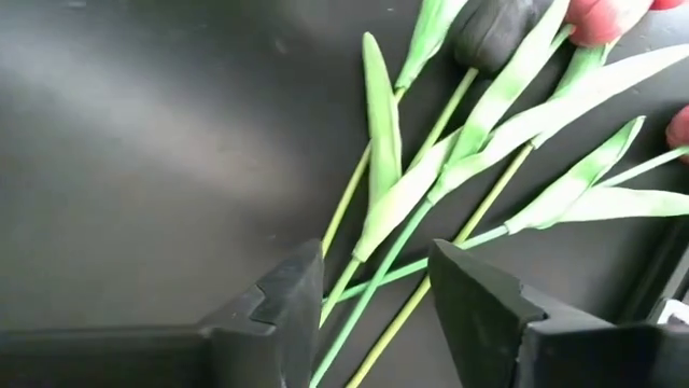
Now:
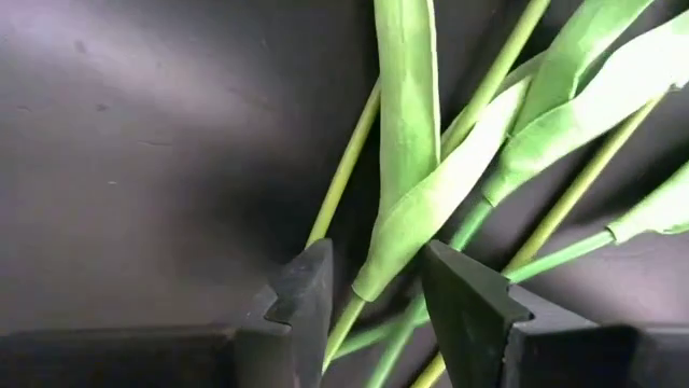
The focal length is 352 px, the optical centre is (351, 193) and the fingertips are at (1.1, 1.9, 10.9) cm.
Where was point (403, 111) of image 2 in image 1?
[380, 154]
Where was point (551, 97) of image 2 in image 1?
[469, 147]
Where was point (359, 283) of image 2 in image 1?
[356, 251]
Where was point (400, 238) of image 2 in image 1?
[380, 223]
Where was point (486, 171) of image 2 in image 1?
[430, 187]
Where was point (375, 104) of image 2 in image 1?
[367, 155]
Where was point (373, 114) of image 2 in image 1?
[366, 160]
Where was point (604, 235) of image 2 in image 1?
[502, 228]
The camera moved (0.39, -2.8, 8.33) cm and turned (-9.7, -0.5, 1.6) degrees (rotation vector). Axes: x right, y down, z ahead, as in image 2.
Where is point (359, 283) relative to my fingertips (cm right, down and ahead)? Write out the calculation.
Same point in image 1: (356, 251)
Lens distortion: small
Corrected for the turn = (356, 251) rotated by (9.7, 0.5, -1.6) degrees = (360, 191)
Parallax in y = 191 - 283 = -92 px
Pixels from centre = 191 - 193 = -2 px
Depth = (focal length · move down - pixels from centre · move ahead) / parallax = (352 · (-2.8) - (-2) · 8.33) / (-92) = (-985.6 - (-16.66)) / (-92) = -968.94 / (-92) = 10.5 cm
Right of the camera = (x - centre x) · depth / focal length = (359 - 351) · 10.5 / 352 = 0.2 cm
Down from the camera = (y - centre y) · depth / focal length = (283 - 193) · 10.5 / 352 = 2.7 cm
From the fingertips = (right, down, depth) - fingertips = (0.2, 2.7, 10.5) - (1.1, 1.9, 10.9) = (-0.9, 0.8, -0.4) cm
Would closing now pinch that exact spot? yes
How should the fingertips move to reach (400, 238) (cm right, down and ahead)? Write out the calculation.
Same point in image 1: (380, 223)
Lens distortion: small
Corrected for the turn = (380, 223) rotated by (9.7, 0.5, -1.6) degrees = (383, 162)
Parallax in y = 162 - 238 = -76 px
Pixels from centre = 162 - 193 = -31 px
Depth = (focal length · move down - pixels from centre · move ahead) / parallax = (352 · (-2.8) - (-31) · 8.33) / (-76) = (-985.6 - (-258.23)) / (-76) = -727.37 / (-76) = 9.6 cm
Right of the camera = (x - centre x) · depth / focal length = (400 - 351) · 9.6 / 352 = 1.3 cm
Down from the camera = (y - centre y) · depth / focal length = (238 - 193) · 9.6 / 352 = 1.2 cm
From the fingertips = (right, down, depth) - fingertips = (1.3, 1.2, 9.6) - (1.1, 1.9, 10.9) = (0.2, -0.7, -1.3) cm
Would closing now pinch that exact spot? maybe
